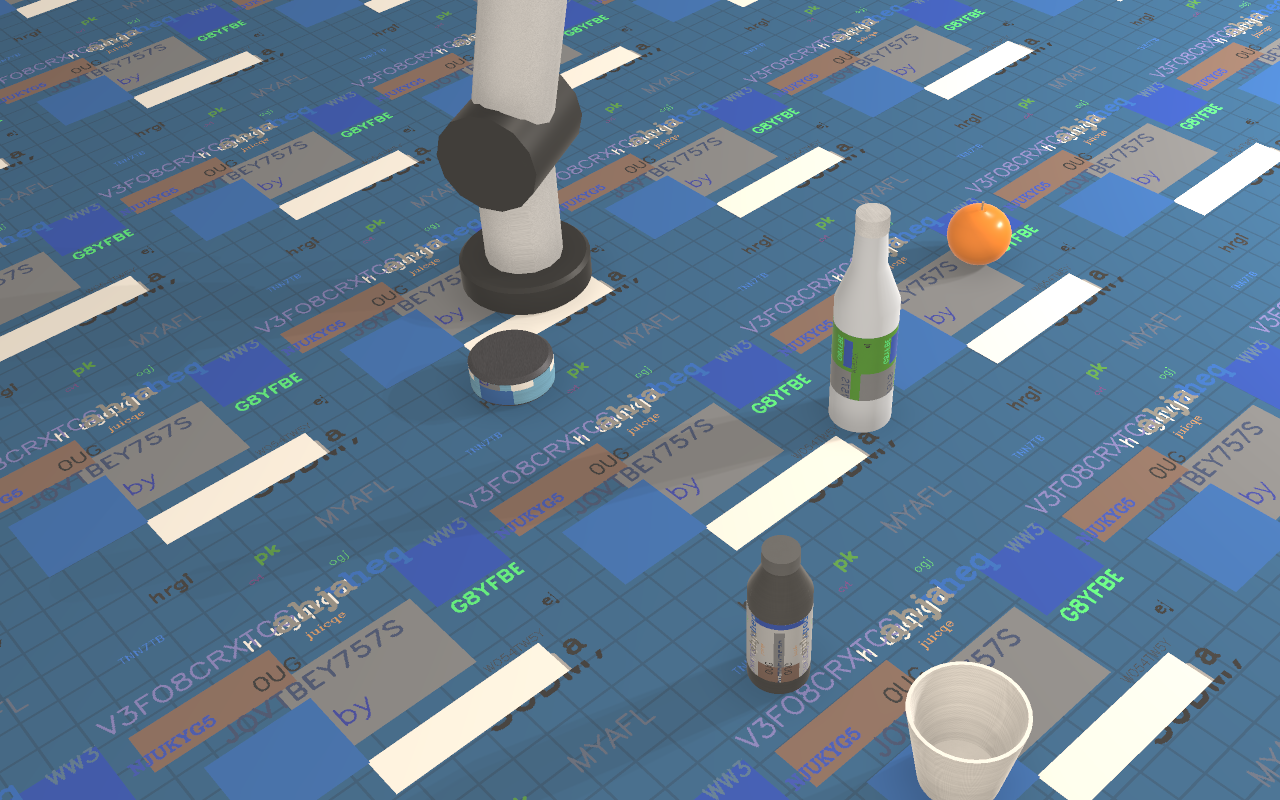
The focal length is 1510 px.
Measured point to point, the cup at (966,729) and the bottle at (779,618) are 0.17 metres apart.
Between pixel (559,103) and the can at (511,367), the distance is 0.27 metres.
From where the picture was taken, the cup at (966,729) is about 1.15 metres away.
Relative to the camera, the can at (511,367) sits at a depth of 1.48 metres.
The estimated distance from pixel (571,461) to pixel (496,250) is 0.28 metres.
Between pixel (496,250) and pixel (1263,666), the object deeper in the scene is pixel (496,250).
